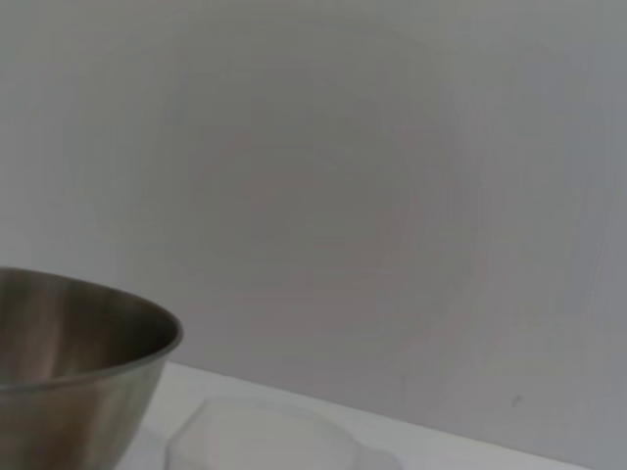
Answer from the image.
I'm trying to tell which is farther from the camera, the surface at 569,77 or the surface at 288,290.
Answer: the surface at 288,290
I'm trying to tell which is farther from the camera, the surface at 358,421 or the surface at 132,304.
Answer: the surface at 358,421
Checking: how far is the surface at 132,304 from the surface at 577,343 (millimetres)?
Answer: 312 millimeters
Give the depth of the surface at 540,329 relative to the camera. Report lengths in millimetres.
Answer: 442 millimeters
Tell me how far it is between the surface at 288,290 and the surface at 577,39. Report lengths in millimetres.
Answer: 283 millimeters
